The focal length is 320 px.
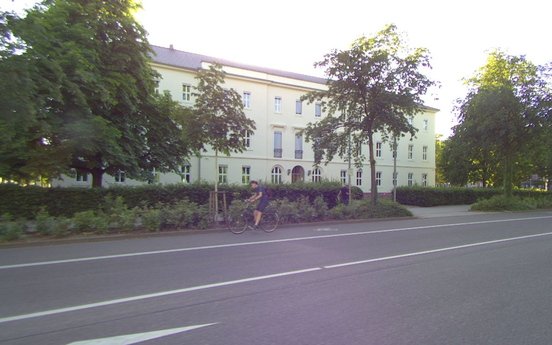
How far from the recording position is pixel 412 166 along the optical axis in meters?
47.1

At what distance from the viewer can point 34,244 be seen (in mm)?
8634

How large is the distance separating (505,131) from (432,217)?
1315cm

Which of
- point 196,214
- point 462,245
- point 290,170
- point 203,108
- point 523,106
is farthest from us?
point 290,170

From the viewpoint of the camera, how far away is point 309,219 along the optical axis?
13.9 metres

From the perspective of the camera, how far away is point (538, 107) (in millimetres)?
19836

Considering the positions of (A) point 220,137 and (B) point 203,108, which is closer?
(B) point 203,108

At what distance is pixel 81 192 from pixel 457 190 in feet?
95.3

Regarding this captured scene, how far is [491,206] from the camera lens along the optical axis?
22.2 m

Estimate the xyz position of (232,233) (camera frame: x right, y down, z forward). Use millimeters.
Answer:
(-1373, 1887, 10188)

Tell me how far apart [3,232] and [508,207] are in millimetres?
27435

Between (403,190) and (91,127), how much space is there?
24.4 meters

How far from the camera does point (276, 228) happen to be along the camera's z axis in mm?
11402

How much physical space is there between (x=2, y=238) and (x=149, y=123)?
39.2 feet

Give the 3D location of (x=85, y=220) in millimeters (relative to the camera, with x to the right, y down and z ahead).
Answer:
(-6087, 1475, 10404)

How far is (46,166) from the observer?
14.4m

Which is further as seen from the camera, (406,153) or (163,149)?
(406,153)

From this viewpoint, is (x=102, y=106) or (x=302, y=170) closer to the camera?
(x=102, y=106)

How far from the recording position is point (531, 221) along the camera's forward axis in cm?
1294

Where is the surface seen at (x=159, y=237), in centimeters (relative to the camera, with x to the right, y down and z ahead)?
(-345, 187, 960)

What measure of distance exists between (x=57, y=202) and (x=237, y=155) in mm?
22030

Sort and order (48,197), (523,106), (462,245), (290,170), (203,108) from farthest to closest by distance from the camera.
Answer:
(290,170) > (523,106) > (48,197) > (203,108) > (462,245)

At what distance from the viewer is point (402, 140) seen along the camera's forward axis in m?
46.3
